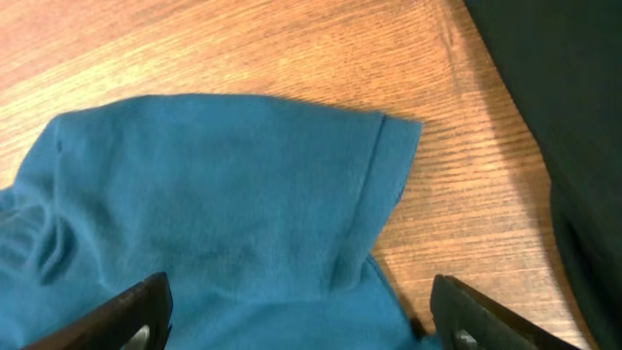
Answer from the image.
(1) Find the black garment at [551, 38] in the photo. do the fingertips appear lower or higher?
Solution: lower
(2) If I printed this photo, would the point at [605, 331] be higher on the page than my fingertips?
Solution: nope
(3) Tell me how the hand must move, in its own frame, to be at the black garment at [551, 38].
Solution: 11.1 centimeters to the right / 6.8 centimeters up / 8.4 centimeters forward
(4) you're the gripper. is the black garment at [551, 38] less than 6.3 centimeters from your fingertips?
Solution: nope
